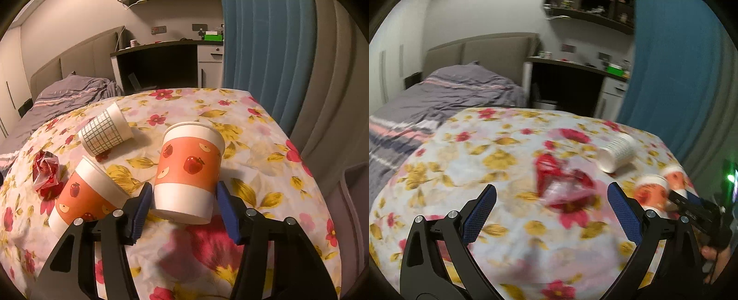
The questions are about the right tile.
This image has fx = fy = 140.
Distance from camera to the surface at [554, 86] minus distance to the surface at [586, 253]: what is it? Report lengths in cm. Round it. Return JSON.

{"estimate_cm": 129}

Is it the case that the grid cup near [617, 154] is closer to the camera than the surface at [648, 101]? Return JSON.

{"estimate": true}

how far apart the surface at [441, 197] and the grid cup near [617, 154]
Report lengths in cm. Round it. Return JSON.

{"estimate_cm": 32}

